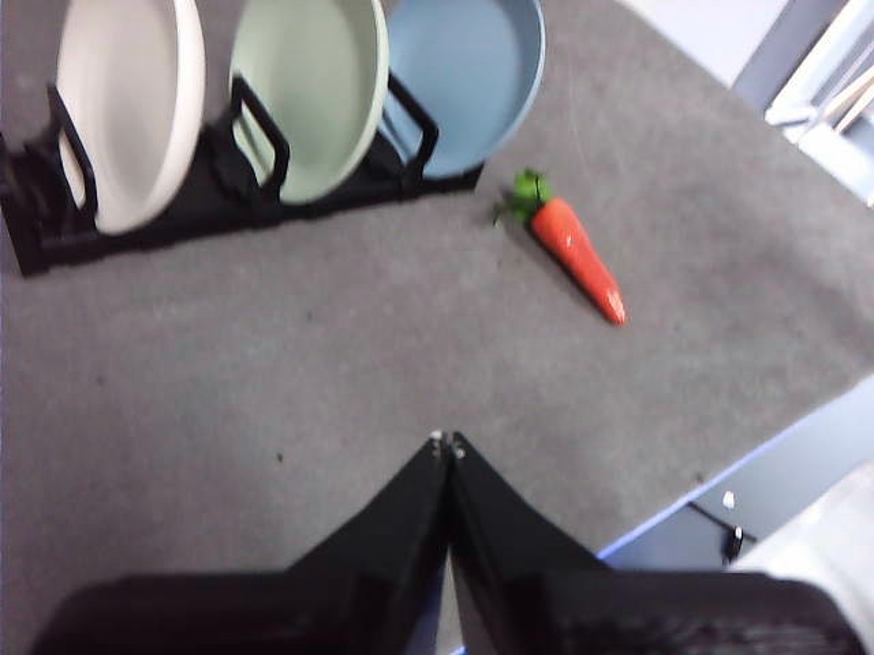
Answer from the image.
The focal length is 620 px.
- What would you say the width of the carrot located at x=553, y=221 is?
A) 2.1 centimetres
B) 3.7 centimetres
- B
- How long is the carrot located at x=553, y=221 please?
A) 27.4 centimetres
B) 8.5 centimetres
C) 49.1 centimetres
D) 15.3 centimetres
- D
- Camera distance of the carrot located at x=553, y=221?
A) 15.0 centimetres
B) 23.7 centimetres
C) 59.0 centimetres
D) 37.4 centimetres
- C
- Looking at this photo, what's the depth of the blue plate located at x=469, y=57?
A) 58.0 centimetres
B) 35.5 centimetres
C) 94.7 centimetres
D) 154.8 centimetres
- A
